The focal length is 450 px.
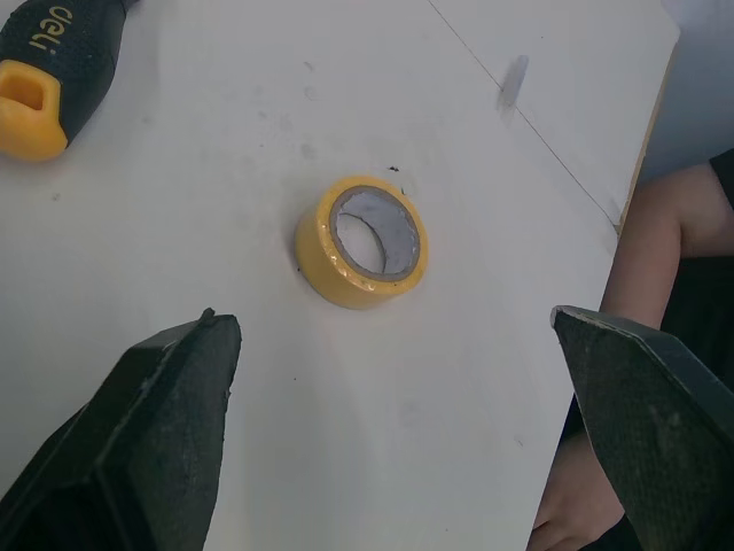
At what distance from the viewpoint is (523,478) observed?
0.605 feet

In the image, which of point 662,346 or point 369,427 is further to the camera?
point 369,427

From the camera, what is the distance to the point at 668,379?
0.211ft

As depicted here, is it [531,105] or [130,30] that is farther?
[531,105]

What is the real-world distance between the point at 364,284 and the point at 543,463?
11.8 cm

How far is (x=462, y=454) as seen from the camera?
0.172 m

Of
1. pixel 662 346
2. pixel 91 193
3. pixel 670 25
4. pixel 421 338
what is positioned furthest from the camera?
pixel 670 25

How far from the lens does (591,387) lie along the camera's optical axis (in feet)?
0.280

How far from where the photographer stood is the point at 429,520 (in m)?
0.155

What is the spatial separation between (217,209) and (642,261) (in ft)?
1.458

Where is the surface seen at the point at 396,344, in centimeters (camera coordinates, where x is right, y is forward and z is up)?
(1.2, 17.0, -2.6)

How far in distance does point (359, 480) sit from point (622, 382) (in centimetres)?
9.6

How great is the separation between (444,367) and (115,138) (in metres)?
0.140

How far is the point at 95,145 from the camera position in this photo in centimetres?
13.4

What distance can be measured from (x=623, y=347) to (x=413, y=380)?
101 mm

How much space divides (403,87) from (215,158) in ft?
0.356

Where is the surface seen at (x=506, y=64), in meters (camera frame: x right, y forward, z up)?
(0.088, 0.279, 0.132)

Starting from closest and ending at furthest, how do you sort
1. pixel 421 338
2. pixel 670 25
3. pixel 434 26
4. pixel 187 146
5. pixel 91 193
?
pixel 91 193
pixel 187 146
pixel 421 338
pixel 434 26
pixel 670 25

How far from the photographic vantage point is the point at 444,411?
0.567 feet

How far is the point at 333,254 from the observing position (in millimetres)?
148

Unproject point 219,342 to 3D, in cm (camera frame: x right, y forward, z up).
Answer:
(-2.8, 8.7, -1.3)

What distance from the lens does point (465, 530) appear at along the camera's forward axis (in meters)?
0.162

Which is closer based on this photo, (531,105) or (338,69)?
(338,69)
